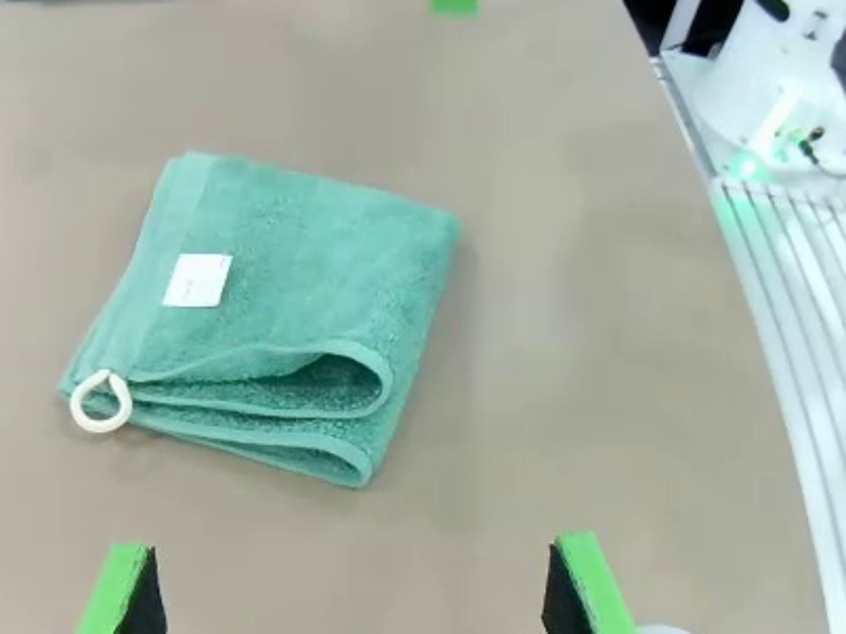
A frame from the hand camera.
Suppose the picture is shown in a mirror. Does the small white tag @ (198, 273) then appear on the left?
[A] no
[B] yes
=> [A] no
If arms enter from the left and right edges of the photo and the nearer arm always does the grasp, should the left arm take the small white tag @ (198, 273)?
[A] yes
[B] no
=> [A] yes
